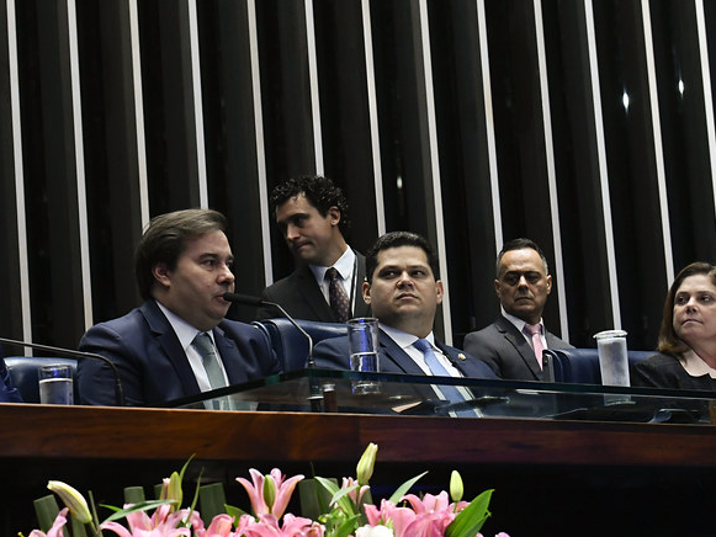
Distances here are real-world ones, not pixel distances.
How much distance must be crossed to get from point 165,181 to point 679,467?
20.0 ft

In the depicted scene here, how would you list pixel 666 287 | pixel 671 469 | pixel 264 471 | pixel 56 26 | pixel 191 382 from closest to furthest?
pixel 264 471
pixel 671 469
pixel 191 382
pixel 56 26
pixel 666 287

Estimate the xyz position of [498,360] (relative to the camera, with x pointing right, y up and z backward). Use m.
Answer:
(0.36, -0.24, -7.91)

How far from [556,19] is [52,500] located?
889 centimetres

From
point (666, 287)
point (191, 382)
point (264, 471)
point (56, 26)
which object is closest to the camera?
point (264, 471)

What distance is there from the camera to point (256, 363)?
633 centimetres

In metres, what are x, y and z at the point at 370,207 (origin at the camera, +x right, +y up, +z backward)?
(0.04, 0.21, -10.70)

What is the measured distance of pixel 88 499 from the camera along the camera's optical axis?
3308mm

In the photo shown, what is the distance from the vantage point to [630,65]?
38.5 ft

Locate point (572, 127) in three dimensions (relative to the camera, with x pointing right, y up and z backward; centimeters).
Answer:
(81, 53, -1160)

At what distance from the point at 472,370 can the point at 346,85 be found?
141 inches

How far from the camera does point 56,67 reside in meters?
9.76

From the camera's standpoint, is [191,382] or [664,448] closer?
[664,448]

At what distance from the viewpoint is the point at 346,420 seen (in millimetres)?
3620

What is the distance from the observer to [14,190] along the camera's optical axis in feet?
31.1

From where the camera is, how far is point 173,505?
301cm

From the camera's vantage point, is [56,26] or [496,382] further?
[56,26]

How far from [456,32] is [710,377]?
12.9 feet

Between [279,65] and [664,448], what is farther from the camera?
[279,65]

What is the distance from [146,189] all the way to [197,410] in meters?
6.60

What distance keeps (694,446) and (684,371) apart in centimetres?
331

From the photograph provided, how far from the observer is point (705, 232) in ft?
38.5

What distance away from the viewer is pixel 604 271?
1141 centimetres
